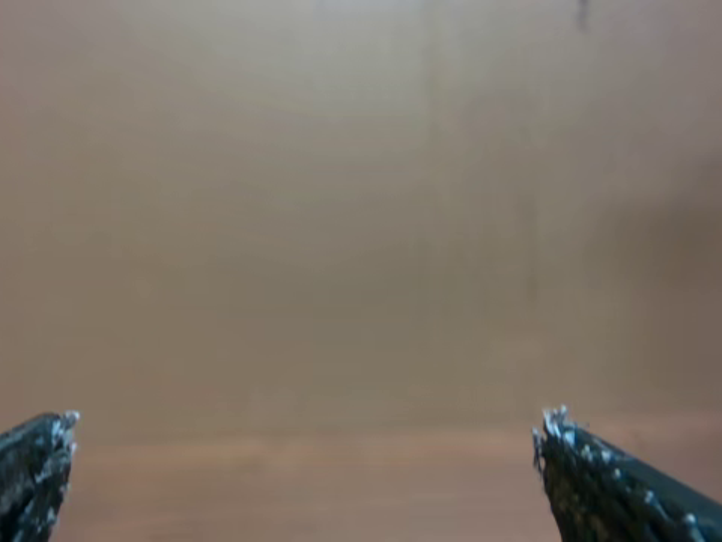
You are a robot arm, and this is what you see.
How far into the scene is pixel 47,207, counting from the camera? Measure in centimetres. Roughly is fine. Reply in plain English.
The depth is 58 cm.
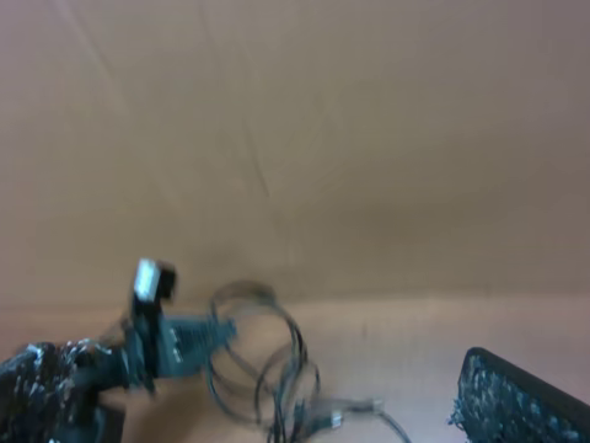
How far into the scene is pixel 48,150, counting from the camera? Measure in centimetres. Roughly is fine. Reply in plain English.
The depth is 51 cm.
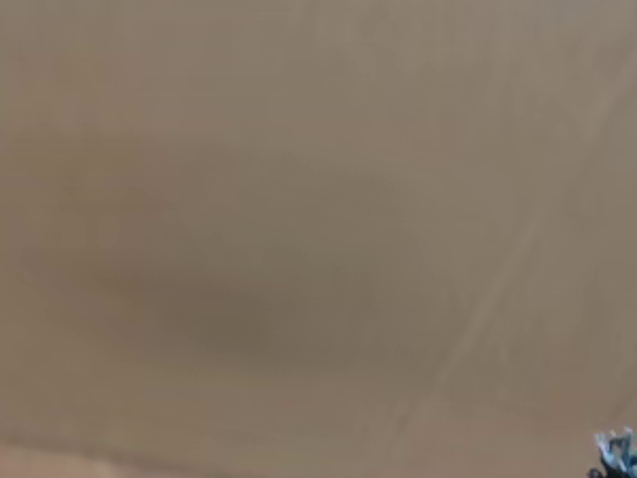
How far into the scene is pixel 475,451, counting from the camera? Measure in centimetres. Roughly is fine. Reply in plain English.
The depth is 57 cm.
